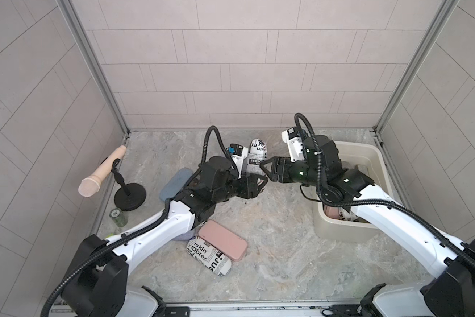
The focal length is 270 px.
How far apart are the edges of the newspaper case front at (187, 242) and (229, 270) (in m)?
0.16
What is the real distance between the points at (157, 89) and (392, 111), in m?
1.01
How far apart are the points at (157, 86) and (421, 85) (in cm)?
101.4
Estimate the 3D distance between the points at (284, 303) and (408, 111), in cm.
85.5
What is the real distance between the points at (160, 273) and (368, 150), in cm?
79.3
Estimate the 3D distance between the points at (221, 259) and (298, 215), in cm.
31.2
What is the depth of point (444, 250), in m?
0.43
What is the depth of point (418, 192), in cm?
98.7
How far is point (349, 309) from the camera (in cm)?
75.9
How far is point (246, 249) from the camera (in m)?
0.87
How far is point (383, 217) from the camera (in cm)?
49.2
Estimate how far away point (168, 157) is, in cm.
112.5
